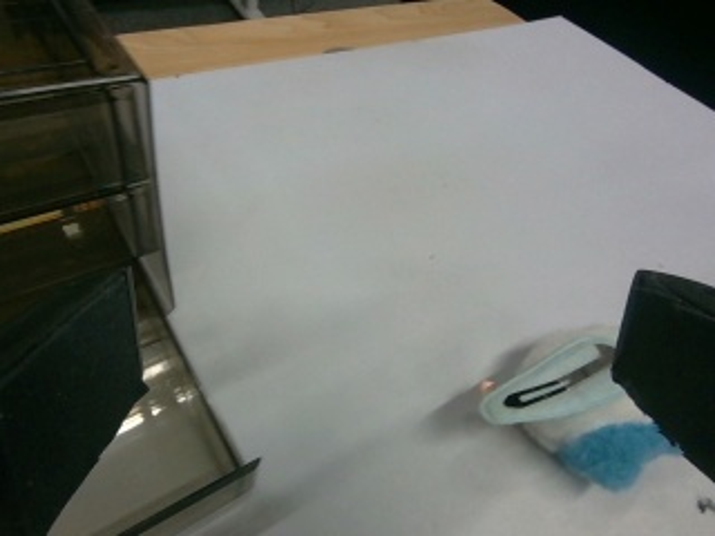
How much deeper does pixel (477,380) sit in the image than the clip located at (548,387)? Use a full sentence. -> Along the viewing axis, pixel (477,380) lies beyond the clip located at (548,387) by 2.7 centimetres.
Is pixel (74,398) out past 4.8 centimetres from the camera? -> yes
distance camera pixel (602,246)
Use a full sentence. -> Along the camera's viewing axis, pixel (602,246) is 28.2 centimetres out.
Give me the direct distance from pixel (74,398) to the clip located at (548,387). Use a full sentence. -> The distance of pixel (74,398) from the clip located at (548,387) is about 16.0 centimetres.
How far does the camera sit from pixel (680,242)? Use a full sentence. -> The distance between the lens and pixel (680,242) is 30.1 centimetres.
From the viewpoint of this shot, is pixel (74,407) under 4 centimetres away? -> no
